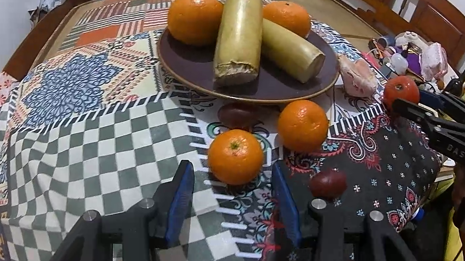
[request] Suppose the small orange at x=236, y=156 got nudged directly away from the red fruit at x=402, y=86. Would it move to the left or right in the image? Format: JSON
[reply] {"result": "left"}
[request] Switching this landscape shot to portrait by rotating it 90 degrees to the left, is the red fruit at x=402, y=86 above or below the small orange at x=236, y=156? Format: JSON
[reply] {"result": "above"}
